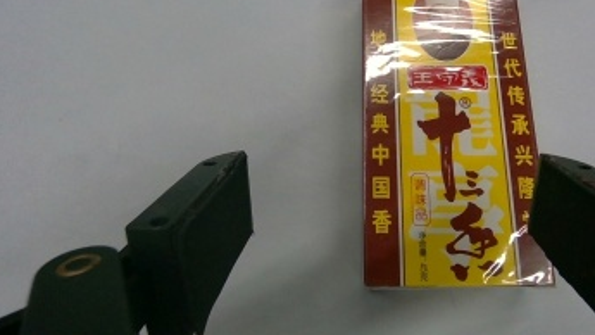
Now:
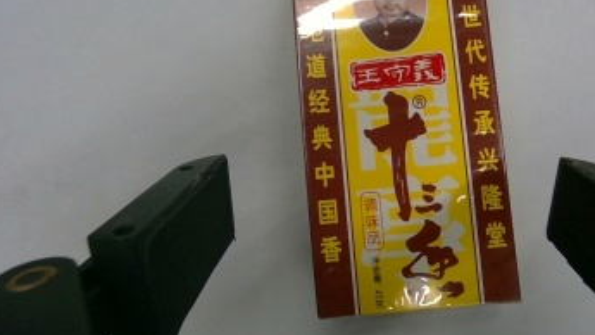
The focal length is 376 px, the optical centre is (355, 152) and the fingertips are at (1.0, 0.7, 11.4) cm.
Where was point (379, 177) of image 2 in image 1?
[429, 161]
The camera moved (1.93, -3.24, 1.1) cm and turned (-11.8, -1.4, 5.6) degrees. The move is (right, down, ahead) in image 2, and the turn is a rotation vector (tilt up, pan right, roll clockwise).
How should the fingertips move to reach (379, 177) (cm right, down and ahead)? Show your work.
In image 1: (429, 161)
Lens distortion: small
With the camera's turn undone = (429, 161) rotated by (11.8, 1.4, -5.6) degrees = (437, 75)
Disparity in y = 75 - 177 = -102 px
Pixels from centre = 75 - 152 = -77 px
Depth = (focal length × move down - pixels from centre × move ahead) / disparity = (376 × (-3.24) - (-77) × 1.1) / (-102) = (-1218.24 - (-84.7)) / (-102) = -1133.54 / (-102) = 11.1 cm
Right of the camera = (x - centre x) × depth / focal length = (379 - 355) × 11.1 / 376 = 0.7 cm
Down from the camera = (y - centre y) × depth / focal length = (177 - 152) × 11.1 / 376 = 0.7 cm
From the fingertips = (right, down, depth) - fingertips = (0.7, 0.7, 11.1) - (1.0, 0.7, 11.4) = (-0.3, 0.0, -0.3) cm
Is that point where the fingertips would close? yes
